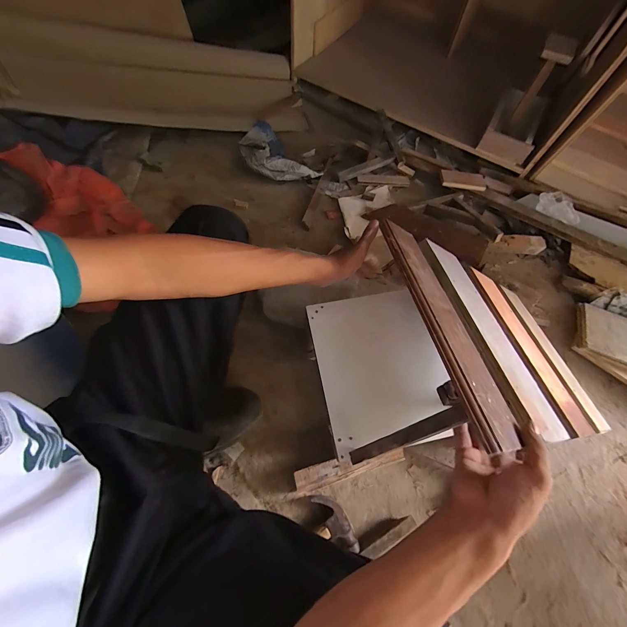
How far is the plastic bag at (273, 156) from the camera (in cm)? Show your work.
Opposite edges: (255, 123), (317, 178)
Real span ≈ 28.2 cm
Span in the image = √((317 − 255)² + (178 − 123)²) = 83 px
Focal length ≈ 280 px
Distance from the camera = focal length × real span ÷ span in the image = 280 × 28.2 ÷ 83 = 95.1 cm
